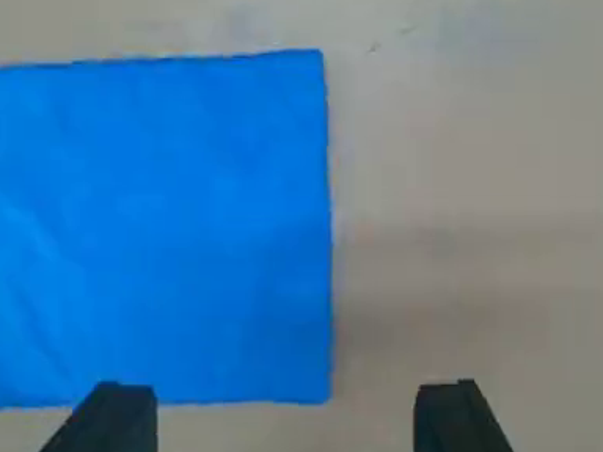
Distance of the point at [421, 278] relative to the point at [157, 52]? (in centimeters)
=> roughly 33.8 centimeters
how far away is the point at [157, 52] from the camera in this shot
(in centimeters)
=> The depth is 58.2 centimeters.
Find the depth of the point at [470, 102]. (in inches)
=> 22.5 inches or so.
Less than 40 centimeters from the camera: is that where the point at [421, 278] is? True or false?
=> False.
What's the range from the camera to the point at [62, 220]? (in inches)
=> 24.0 inches.
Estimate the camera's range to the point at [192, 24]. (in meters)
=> It's roughly 0.575 meters from the lens.
